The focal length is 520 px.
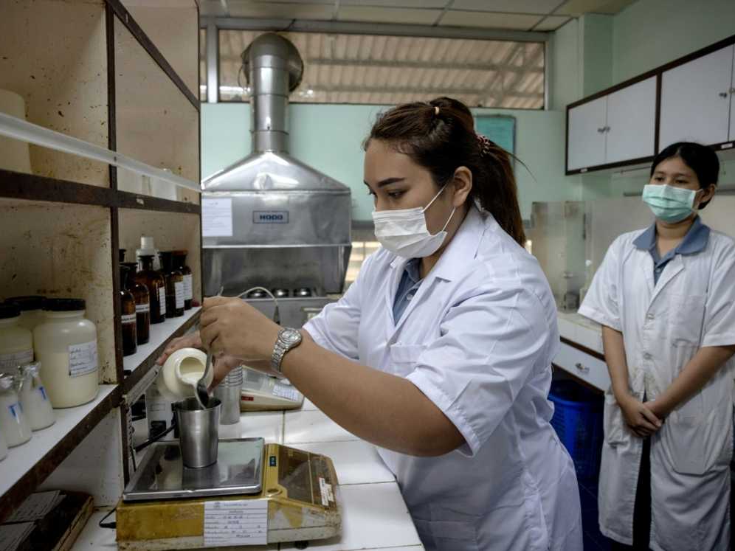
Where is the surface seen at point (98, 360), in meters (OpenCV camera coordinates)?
(-0.53, 0.17, 1.04)

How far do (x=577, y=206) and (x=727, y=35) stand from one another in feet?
3.79

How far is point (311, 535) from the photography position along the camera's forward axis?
0.95 meters

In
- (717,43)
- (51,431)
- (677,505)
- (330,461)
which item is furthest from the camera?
(717,43)

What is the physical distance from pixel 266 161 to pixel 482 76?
1.81 metres

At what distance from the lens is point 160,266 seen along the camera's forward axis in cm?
158

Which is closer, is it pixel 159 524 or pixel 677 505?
pixel 159 524

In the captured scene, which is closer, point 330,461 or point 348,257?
point 330,461

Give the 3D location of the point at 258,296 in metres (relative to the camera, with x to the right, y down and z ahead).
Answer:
(-0.67, 0.13, 3.22)

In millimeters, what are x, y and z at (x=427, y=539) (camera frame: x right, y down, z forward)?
(141, 617, 1201)

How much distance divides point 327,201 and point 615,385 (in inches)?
76.0

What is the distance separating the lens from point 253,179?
316cm

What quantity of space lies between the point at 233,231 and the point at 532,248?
2.04 meters

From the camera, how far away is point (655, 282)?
1.95m

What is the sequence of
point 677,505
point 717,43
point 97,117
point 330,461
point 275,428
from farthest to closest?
point 717,43 → point 677,505 → point 275,428 → point 330,461 → point 97,117

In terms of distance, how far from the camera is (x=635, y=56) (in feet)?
10.8

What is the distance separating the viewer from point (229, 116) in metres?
3.52

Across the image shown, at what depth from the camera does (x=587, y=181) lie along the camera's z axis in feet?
12.1

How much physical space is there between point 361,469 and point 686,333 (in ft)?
4.38

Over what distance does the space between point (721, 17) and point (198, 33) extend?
8.76 ft

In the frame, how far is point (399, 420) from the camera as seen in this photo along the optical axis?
89cm

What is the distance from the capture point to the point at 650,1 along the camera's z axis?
3.13 meters
